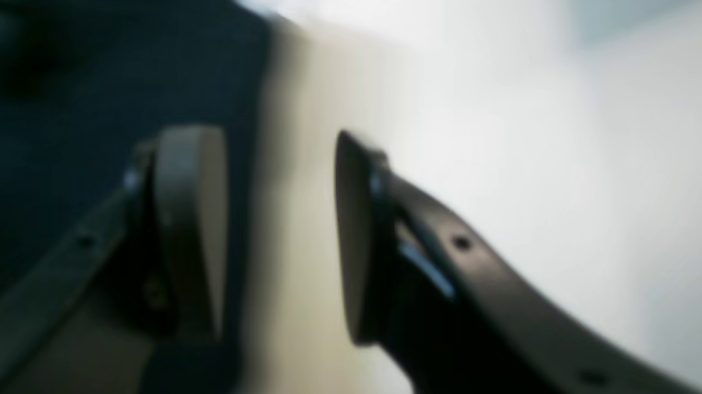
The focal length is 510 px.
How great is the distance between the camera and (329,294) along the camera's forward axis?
201 millimetres

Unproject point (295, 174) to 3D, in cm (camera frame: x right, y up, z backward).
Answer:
(-2.5, 1.0, -21.9)

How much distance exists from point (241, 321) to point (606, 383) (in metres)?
0.151

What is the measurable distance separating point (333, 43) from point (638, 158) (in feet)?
0.503

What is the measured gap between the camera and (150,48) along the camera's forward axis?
8.52 inches

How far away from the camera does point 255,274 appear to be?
19.8 cm

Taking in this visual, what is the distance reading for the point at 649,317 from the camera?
224 mm

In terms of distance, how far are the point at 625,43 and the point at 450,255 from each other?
0.258 meters

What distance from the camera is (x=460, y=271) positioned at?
0.248ft

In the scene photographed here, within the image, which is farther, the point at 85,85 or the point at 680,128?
the point at 680,128

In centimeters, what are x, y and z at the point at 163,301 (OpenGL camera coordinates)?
(-3.6, -2.0, -9.2)

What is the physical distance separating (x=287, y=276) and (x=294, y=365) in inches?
1.35

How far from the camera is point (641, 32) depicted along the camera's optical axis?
0.292m

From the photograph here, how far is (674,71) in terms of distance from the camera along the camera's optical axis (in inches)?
11.20

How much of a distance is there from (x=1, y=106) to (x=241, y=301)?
127 mm

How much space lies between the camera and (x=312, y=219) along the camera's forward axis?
21.2 cm

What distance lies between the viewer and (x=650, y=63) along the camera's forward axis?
283 millimetres

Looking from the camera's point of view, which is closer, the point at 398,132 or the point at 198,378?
the point at 198,378

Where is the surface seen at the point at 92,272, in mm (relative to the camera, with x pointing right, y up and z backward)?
(-38, -11, -70)

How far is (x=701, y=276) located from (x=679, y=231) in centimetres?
2.1
